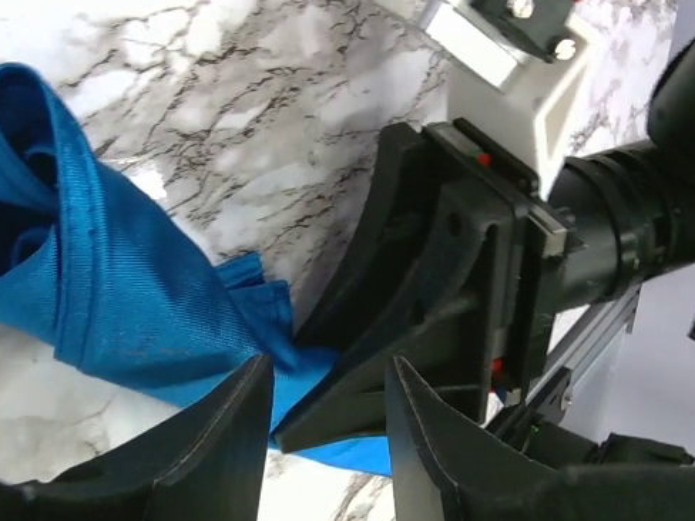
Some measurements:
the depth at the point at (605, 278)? 20.2 centimetres
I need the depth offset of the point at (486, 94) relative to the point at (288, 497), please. -9.2 centimetres
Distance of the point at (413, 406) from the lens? 10.3 centimetres
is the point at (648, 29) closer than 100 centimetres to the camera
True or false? true
